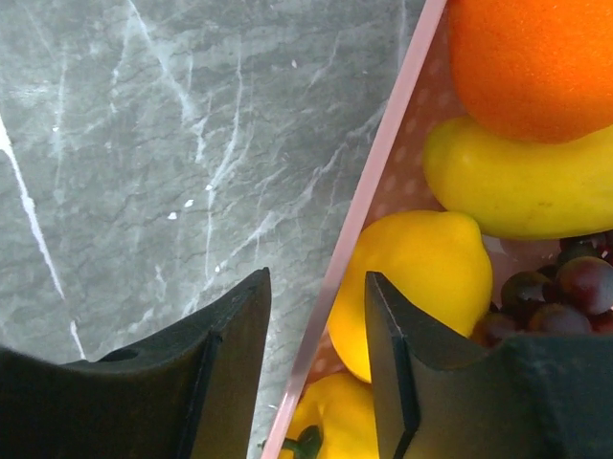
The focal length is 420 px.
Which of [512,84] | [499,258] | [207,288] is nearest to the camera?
[512,84]

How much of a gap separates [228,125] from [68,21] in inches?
3.45

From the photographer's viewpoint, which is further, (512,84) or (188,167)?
(188,167)

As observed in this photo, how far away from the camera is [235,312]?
101mm

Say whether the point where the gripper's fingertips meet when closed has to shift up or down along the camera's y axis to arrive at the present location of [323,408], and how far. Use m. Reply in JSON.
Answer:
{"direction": "down", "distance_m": 0.061}

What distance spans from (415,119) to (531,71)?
8.9cm

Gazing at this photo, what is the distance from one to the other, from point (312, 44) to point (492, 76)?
10.4 centimetres

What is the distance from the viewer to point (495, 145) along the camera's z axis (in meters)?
0.159

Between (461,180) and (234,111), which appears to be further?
(234,111)

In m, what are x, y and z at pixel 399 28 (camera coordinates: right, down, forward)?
(0.045, -0.098, 0.197)

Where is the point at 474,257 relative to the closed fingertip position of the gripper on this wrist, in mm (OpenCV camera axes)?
(62, -7, 9)

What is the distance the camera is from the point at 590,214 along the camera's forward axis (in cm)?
15.8

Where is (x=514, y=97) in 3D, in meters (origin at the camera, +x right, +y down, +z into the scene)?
(0.064, -0.041, 0.122)

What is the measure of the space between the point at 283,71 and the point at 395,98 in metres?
0.094

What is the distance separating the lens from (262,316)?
13.2 centimetres

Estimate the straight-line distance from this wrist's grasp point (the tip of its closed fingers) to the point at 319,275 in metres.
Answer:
0.073

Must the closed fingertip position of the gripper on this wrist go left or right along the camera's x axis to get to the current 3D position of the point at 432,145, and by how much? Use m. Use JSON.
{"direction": "right", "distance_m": 0.049}

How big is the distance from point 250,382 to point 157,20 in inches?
6.88

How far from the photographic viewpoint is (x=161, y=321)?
0.751 feet

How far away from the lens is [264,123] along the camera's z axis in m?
0.208

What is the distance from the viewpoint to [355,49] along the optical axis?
200mm

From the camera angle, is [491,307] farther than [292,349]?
No

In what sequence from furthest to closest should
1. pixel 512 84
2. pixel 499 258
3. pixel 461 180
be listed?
pixel 499 258 > pixel 461 180 > pixel 512 84

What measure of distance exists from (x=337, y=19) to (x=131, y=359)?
18.1 cm

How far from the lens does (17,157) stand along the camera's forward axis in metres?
0.215

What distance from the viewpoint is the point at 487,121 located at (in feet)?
0.472

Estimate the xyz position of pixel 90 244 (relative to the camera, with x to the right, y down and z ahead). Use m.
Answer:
(-0.111, 0.008, 0.222)
